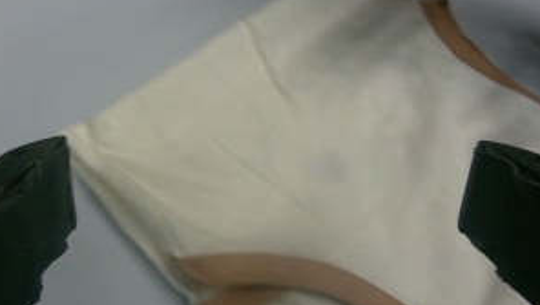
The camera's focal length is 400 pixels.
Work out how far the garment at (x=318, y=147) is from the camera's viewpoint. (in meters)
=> Its depth is about 0.208 meters.
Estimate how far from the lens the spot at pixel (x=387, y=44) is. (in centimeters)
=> Roughly 27.8 centimeters from the viewpoint.
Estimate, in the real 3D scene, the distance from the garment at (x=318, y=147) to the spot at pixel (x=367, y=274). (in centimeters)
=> ~6.7 centimeters
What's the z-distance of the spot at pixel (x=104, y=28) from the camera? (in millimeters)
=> About 223 millimeters.
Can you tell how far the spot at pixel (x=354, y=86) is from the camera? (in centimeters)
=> It's about 24.3 centimeters away.
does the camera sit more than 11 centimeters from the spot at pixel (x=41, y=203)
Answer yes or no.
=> no
